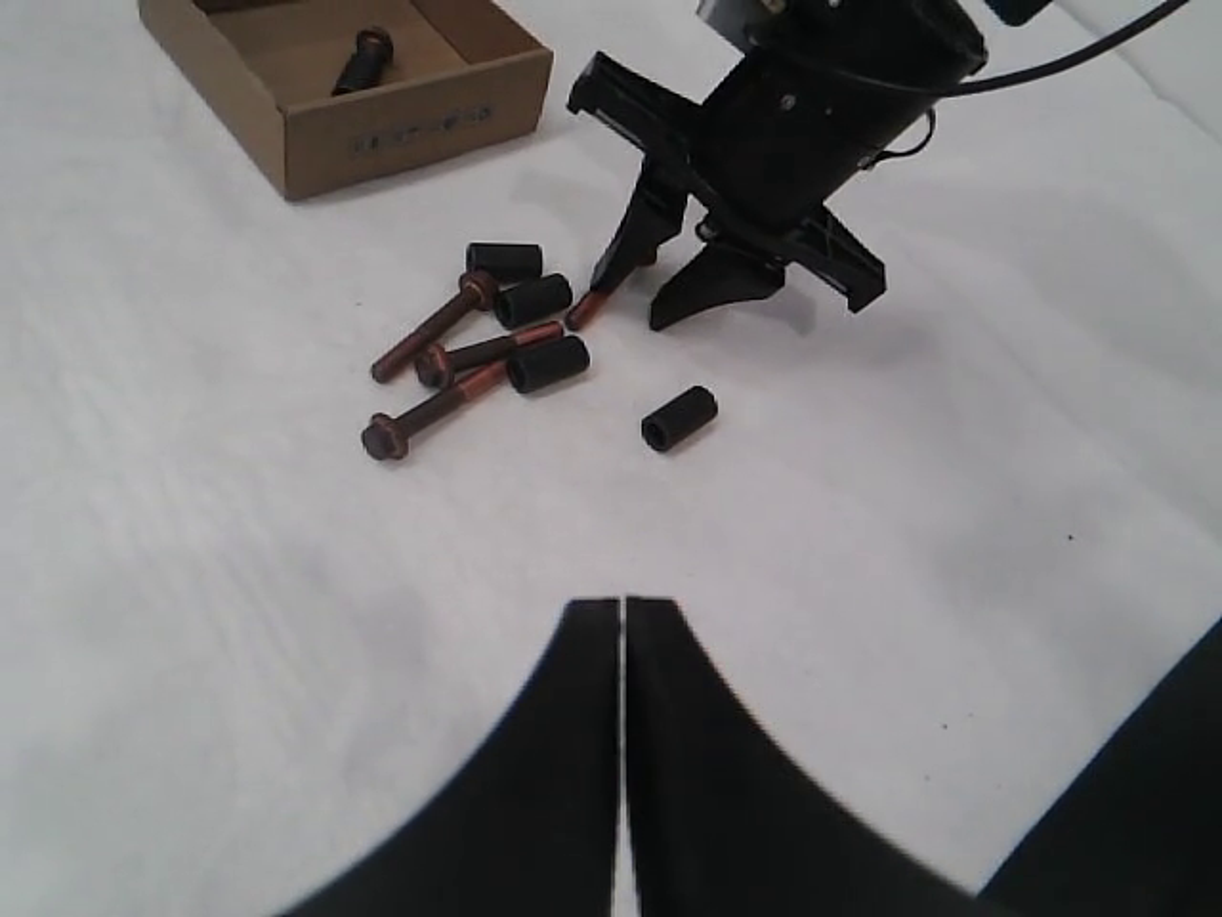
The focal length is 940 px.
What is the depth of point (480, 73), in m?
0.44
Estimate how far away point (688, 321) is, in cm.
45.2
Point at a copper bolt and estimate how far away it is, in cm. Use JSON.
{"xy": [388, 434], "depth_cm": 35.9}
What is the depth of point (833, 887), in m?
0.06
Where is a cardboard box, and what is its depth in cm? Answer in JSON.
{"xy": [464, 85], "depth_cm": 43.7}
